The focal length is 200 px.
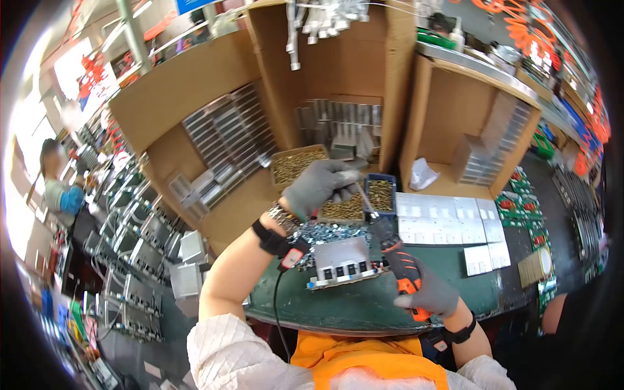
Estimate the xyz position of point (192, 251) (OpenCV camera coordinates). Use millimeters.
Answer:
(-330, 174, 461)

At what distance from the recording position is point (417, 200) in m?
0.563

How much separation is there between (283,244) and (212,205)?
17.17 inches

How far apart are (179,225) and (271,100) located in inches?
20.83

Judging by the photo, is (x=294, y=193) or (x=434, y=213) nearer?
(x=294, y=193)

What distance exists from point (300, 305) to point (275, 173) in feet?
1.236

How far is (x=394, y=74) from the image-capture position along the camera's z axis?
0.355 metres

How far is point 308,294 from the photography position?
0.456 meters

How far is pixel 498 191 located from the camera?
1.760ft

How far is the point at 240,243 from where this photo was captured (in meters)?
0.293

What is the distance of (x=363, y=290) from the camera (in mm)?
450

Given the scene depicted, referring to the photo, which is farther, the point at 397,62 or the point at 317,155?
the point at 317,155

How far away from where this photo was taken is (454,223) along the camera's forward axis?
0.495 meters

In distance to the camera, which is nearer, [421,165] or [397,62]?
[397,62]

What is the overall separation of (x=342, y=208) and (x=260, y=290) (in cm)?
32.7

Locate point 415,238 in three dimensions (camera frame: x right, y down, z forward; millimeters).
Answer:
(286, 141, 487)

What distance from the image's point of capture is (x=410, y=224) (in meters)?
0.513

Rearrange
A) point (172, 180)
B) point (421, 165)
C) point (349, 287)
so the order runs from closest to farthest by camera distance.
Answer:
point (349, 287), point (172, 180), point (421, 165)

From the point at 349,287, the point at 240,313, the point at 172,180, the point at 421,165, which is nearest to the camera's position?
the point at 240,313

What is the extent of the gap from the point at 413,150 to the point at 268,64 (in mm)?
439

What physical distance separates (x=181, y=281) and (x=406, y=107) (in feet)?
2.550

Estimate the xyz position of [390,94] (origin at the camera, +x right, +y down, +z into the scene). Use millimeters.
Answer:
(181, -213, 397)

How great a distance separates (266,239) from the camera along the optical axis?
0.299 m
